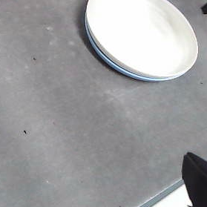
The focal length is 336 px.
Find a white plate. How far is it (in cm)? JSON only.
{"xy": [141, 30], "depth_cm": 58.8}
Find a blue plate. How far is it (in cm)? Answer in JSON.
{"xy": [128, 74], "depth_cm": 52.3}
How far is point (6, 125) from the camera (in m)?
0.448
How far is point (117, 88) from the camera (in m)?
0.522
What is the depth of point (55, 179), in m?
0.427
